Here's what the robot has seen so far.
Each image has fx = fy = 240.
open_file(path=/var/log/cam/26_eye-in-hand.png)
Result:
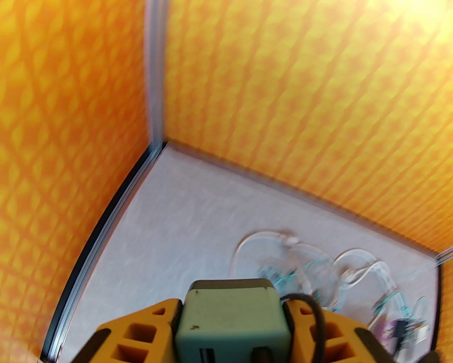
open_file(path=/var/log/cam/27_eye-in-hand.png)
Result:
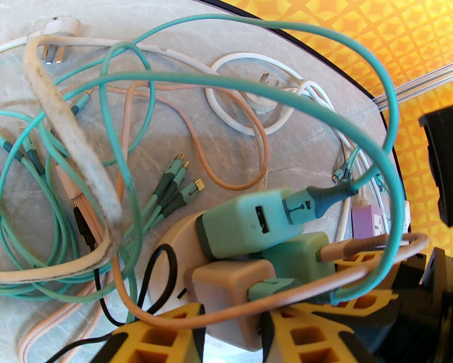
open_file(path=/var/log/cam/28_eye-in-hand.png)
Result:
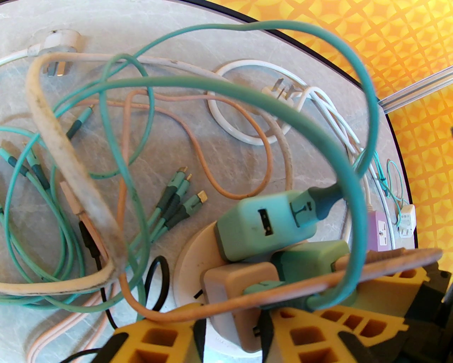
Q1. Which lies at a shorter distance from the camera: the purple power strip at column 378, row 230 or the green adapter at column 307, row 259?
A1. The green adapter.

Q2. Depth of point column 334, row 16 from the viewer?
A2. I'd say 287 mm.

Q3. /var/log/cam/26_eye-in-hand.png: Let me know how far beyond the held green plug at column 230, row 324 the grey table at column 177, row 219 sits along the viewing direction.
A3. It's 489 mm deeper.

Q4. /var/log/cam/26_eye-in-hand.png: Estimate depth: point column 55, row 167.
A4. Close to 311 mm.

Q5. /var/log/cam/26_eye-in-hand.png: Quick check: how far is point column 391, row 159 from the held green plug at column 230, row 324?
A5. I get 577 mm.

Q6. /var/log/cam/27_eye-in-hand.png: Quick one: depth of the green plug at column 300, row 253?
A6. Close to 115 mm.

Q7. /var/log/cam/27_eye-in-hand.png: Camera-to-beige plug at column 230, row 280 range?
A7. Its depth is about 88 mm.

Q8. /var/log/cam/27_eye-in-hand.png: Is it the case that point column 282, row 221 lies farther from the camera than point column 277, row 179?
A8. No.

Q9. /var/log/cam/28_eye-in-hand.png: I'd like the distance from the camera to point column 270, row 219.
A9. Depth: 103 mm.

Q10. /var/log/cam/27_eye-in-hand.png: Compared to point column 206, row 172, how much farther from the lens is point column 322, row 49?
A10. Just about 206 mm.

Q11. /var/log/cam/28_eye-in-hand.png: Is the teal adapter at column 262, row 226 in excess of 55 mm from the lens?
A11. Yes.

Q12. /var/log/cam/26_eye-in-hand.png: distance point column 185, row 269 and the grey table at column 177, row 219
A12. They're about 123 mm apart.

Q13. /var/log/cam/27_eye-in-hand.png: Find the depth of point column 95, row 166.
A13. Looks like 58 mm.

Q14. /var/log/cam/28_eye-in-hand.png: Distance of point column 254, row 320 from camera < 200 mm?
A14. Yes.

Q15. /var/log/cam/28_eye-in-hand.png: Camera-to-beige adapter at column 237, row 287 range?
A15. Around 92 mm.

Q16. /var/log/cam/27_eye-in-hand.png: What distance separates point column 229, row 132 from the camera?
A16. Approximately 204 mm.

